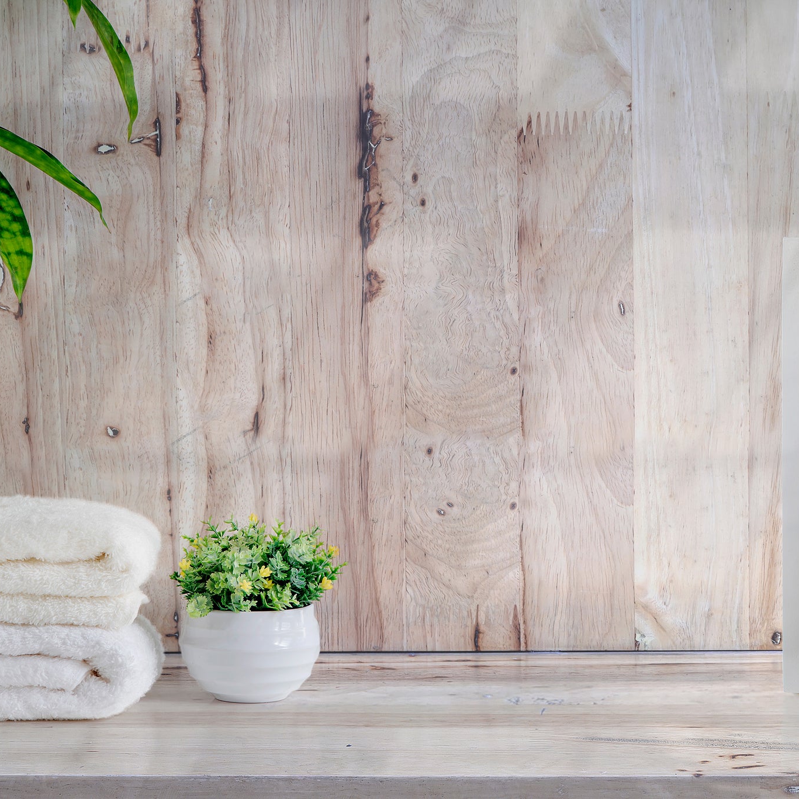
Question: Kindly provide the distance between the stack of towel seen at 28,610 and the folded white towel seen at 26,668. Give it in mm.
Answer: 40

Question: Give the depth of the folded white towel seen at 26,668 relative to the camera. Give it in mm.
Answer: 754

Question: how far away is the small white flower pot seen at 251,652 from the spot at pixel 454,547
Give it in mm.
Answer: 201

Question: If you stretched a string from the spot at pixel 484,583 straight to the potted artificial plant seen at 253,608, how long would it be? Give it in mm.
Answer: 206

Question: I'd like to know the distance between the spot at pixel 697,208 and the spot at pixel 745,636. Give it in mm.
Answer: 350

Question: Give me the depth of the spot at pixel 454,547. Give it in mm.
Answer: 895

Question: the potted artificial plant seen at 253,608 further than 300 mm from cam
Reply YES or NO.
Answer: YES

